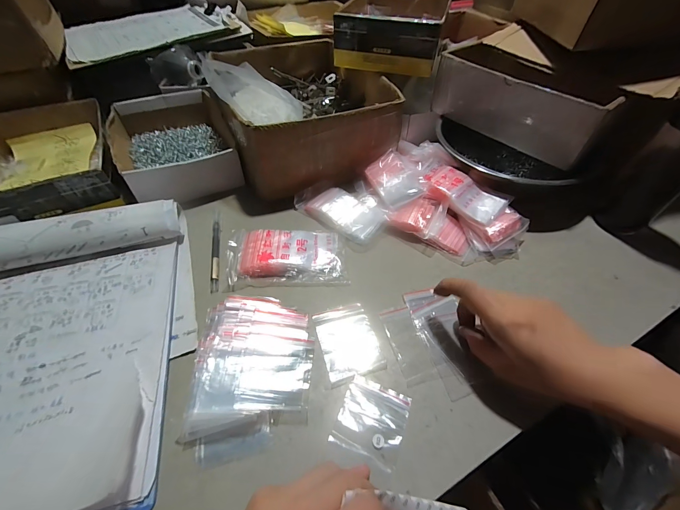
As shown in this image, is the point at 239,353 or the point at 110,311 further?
the point at 110,311

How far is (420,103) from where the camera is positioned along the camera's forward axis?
62.7cm

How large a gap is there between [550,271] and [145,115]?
0.715 m

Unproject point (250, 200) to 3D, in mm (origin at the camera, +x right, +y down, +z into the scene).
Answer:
(-140, -85, 473)

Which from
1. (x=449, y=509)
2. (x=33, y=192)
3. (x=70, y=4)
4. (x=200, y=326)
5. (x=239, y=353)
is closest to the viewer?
(x=449, y=509)

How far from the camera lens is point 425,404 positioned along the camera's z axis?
0.938ft

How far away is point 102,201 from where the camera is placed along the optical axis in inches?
16.71

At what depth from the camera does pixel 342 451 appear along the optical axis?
0.262 m

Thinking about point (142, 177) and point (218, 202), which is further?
point (218, 202)

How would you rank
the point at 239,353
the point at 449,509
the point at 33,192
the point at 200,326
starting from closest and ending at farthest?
the point at 449,509, the point at 239,353, the point at 200,326, the point at 33,192

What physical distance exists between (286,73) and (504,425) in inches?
27.08

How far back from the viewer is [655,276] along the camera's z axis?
382 millimetres

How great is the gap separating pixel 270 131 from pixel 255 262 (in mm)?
171

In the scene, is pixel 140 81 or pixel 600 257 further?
pixel 140 81

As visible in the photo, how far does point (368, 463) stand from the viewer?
258 millimetres

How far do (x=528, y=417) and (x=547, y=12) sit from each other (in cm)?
54.8

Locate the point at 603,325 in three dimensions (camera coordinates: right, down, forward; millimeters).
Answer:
(297, 78, 339)

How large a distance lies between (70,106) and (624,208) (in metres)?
0.910

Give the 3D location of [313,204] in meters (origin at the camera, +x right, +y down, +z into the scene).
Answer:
(-0.039, -0.076, 0.450)

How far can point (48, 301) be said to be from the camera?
1.141 ft

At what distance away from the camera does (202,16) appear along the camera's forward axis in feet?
2.215

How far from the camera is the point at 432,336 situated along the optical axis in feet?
1.086

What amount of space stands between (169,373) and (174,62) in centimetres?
57.6
